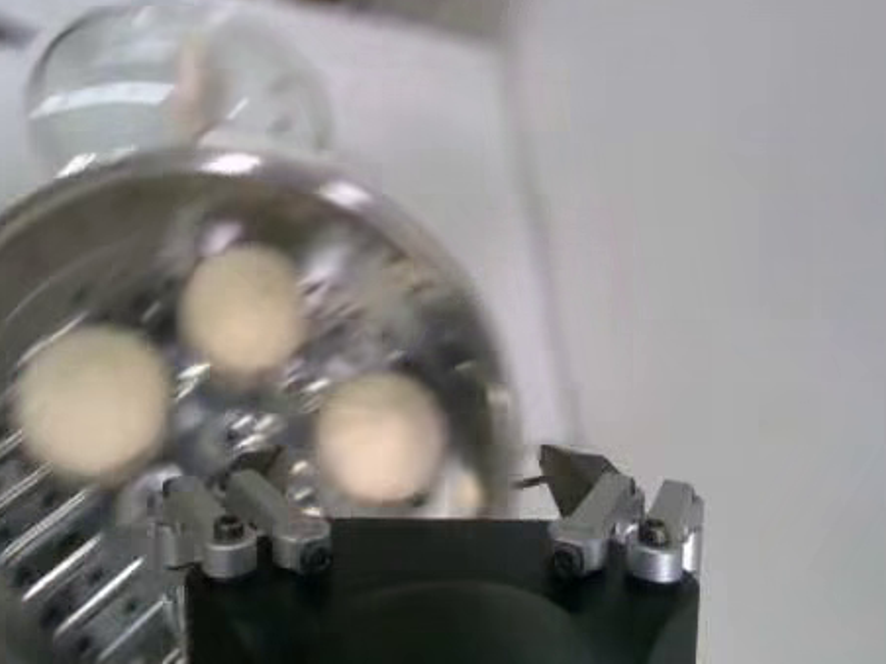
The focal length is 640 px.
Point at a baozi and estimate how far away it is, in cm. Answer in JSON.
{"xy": [95, 402], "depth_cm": 31.0}
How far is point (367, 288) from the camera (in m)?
0.428
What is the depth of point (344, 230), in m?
0.410
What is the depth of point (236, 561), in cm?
14.0
